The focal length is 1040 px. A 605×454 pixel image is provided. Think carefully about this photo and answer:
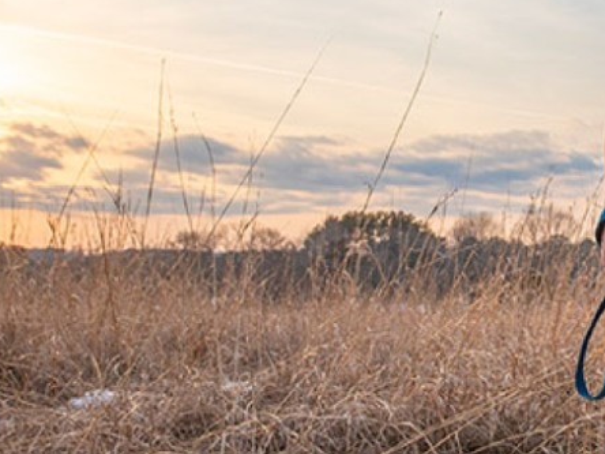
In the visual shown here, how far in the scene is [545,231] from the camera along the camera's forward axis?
565 cm

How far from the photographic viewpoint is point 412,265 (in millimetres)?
5905

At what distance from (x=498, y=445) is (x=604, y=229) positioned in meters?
1.97

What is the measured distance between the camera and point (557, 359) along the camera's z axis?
4.54 metres

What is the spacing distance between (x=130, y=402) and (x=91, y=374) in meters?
1.07

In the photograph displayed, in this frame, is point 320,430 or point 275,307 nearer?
point 320,430

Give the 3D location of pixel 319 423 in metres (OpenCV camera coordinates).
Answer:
(0.07, 0.80, 4.28)

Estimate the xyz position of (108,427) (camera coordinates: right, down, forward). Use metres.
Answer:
(-0.72, 0.77, 4.19)

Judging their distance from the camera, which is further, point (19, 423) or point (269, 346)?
point (269, 346)

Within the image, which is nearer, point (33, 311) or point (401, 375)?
point (401, 375)

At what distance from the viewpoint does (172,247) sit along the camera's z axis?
19.4 feet

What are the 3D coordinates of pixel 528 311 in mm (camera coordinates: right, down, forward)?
(1142, 430, 5199)

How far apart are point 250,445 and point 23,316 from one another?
6.70 ft

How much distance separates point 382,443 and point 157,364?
138 centimetres

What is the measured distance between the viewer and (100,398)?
4396mm

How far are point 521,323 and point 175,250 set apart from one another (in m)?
1.96

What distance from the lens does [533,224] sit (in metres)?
5.65

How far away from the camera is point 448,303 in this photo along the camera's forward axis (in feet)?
17.9

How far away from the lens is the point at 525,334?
4.86m

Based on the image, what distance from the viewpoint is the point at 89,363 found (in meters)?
5.48

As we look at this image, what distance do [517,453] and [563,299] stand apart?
114 centimetres
